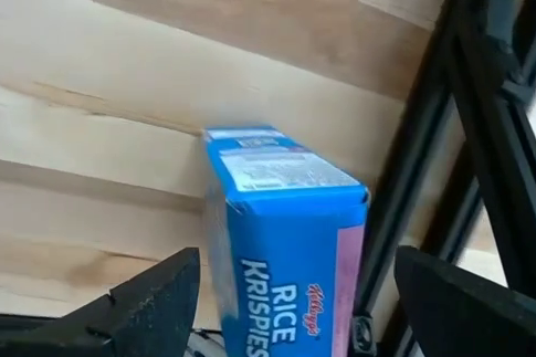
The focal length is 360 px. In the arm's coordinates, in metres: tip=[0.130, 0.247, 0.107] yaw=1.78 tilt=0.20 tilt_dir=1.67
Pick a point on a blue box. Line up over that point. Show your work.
Blue box: at (286, 203)
Spot straight below the gripper: (302, 259)
Error right in the image ≈ -0.007 m
Error up in the image ≈ 0.021 m
Image right, in the arm's axes = (cos(yaw), sin(yaw)) = (cos(1.78), sin(1.78)) = (-0.208, 0.978)
Image up, in the arm's axes = (-sin(yaw), cos(yaw)) = (-0.978, -0.208)
Move = error right * image right + error up * image up = -0.007 * (-0.208, 0.978) + 0.021 * (-0.978, -0.208) = (-0.019, -0.011) m
New position = tip + move = (0.130, 0.247) + (-0.019, -0.011) = (0.111, 0.236) m
Length of the move = sqrt((-0.019)^2 + (-0.011)^2) = 0.022 m
Lined up already (within 0.02 m)? 0.022 >= 0.02, so no
